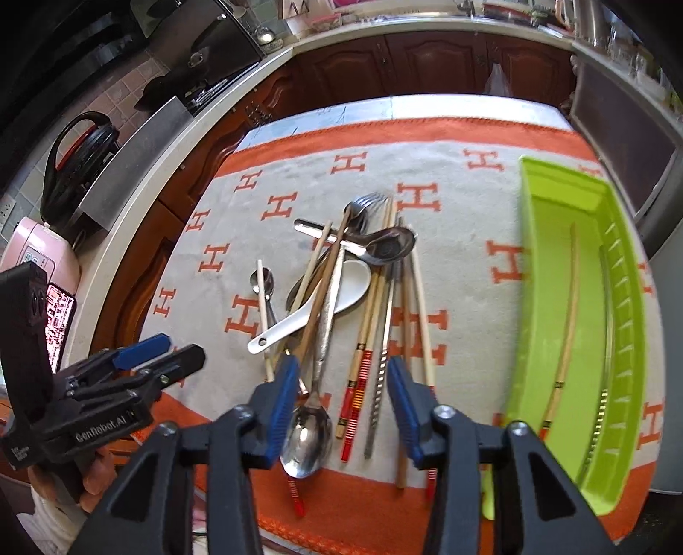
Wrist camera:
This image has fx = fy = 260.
In camera coordinates, the spot at (275, 344) has a depth of 22 centimeters.
Subtracting the depth of the spot at (494, 414) from that of the spot at (162, 302) gives 17 centimeters.
The spot at (153, 217) is at a depth of 40 centimeters.
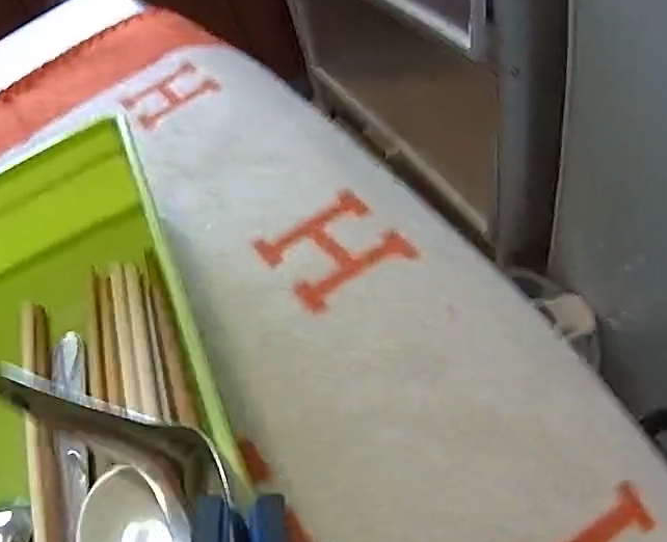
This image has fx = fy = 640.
In camera coordinates, the spot at (407, 379) has a depth of 20 centimeters.
Subtracting the depth of the spot at (67, 539) from that of the spot at (409, 152) gives 86 centimeters.
The spot at (118, 185) is at a depth of 27 centimeters.
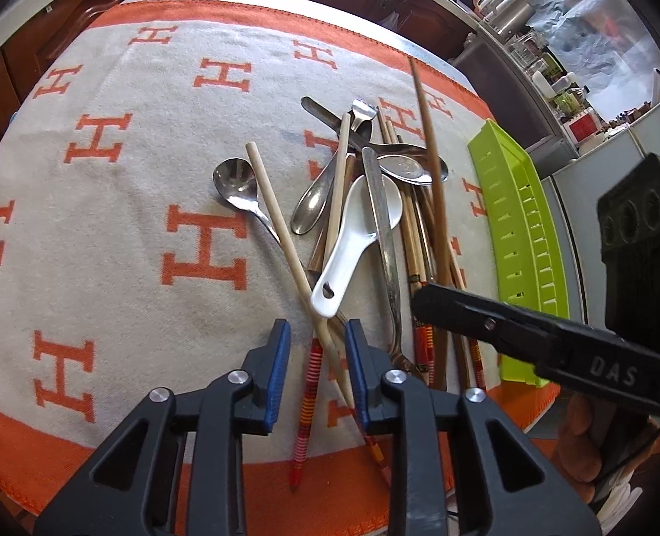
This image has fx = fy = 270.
In camera coordinates, the spot at (176, 240) has a depth of 12 centimeters.
Subtracting the depth of the spot at (314, 428) from that of the spot at (433, 354) gives 4 centimeters.
The spot at (389, 81) is at a depth of 25 centimeters.
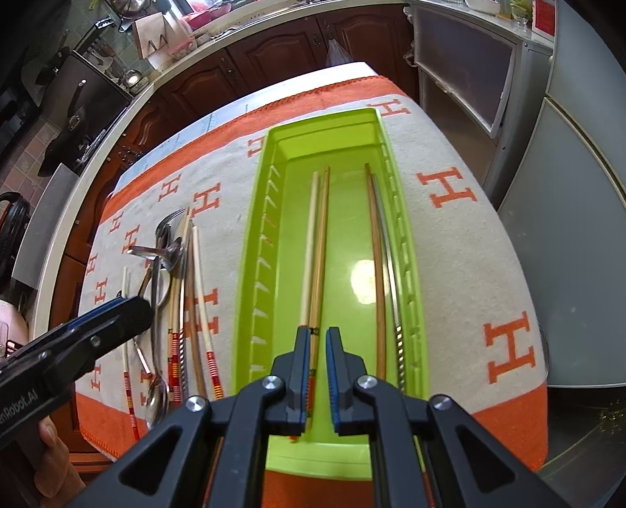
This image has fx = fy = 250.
In camera coordinates, the spot at (412, 162) has a depth of 22 centimeters.
Subtracting the depth of the spot at (212, 349) from that of the spot at (186, 114) gives 69 centimeters.
The spot at (156, 272) is at a depth of 25 centimeters.
